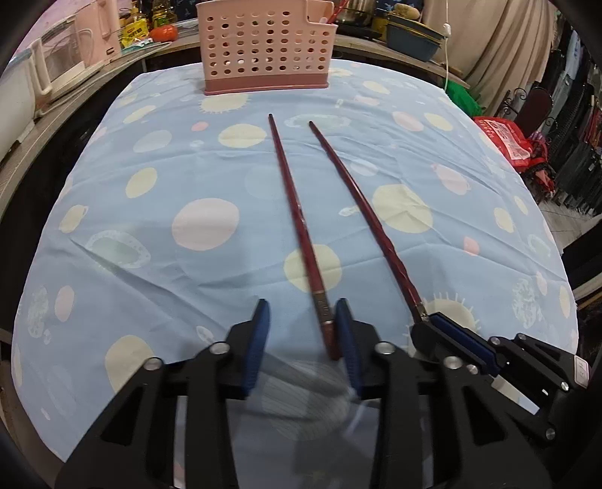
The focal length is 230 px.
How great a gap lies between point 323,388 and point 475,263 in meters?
0.15

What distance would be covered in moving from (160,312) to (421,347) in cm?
15.5

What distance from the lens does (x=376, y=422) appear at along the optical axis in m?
0.10

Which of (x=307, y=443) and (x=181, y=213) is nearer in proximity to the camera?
(x=307, y=443)

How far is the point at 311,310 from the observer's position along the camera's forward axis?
0.13 metres

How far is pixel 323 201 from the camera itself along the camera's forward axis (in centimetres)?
16.8

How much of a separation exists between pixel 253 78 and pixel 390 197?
246 mm

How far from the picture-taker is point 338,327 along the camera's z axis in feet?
0.37

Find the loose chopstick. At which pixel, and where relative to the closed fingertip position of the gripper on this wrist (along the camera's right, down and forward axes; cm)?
(297,214), offset (-0.3, -5.5, 2.7)

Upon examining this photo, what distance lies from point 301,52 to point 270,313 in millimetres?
318

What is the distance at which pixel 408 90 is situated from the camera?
0.34 meters

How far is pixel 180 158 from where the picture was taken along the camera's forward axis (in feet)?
0.60

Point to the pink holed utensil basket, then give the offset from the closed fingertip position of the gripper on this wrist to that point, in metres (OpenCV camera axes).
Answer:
(263, 49), offset (-0.049, -0.287, 0.087)

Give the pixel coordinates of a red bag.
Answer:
(507, 143)

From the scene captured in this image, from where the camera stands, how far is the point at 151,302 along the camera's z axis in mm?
117

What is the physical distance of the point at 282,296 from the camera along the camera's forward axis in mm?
129

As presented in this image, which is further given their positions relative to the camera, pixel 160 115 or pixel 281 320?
pixel 160 115

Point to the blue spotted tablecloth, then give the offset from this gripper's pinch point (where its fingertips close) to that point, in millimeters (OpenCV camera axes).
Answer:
[150, 225], offset (-111, -49, 14)

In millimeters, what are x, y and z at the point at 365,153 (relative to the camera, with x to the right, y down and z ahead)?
(62, -86, 203)

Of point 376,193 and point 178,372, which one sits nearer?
point 178,372

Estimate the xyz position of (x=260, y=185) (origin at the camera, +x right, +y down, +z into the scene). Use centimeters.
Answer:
(-3.1, -4.5, 17.1)
